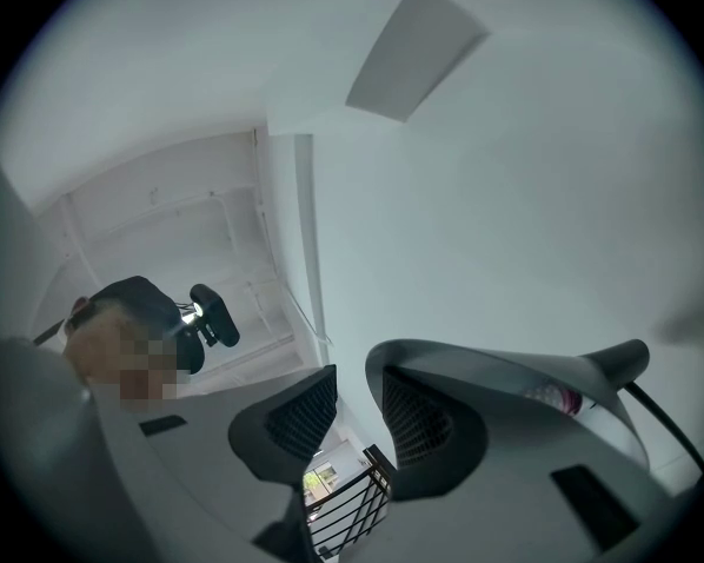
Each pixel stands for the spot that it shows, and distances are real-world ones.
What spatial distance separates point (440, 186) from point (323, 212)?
48.8cm

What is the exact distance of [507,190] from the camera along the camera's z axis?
17.6cm

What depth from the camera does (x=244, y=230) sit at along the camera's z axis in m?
1.460

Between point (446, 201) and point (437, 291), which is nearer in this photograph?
point (446, 201)

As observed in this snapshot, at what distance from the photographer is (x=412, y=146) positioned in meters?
0.271

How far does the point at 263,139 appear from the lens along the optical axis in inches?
34.60

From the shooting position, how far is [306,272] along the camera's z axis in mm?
896

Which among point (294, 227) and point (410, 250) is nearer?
point (410, 250)

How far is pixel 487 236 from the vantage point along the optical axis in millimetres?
226

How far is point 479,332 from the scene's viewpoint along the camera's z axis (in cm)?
28.4

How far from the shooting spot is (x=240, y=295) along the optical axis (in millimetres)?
1835

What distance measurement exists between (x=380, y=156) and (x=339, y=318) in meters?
0.733

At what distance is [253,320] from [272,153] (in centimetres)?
202.9

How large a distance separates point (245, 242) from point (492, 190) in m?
1.809

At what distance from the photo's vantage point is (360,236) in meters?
0.509

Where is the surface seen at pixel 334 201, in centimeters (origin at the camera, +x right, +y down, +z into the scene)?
(-5.8, -26.6, 56.4)

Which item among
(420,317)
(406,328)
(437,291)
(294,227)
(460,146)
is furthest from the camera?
(294,227)

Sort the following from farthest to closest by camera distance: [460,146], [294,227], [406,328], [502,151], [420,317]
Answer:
[294,227], [406,328], [420,317], [460,146], [502,151]

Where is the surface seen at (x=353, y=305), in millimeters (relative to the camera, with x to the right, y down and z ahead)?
(7, 96, 700)

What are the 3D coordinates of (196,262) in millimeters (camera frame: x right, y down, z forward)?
(-1424, -169, 1329)

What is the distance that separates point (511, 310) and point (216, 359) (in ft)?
10.365

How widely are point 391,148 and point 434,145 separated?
0.104 metres
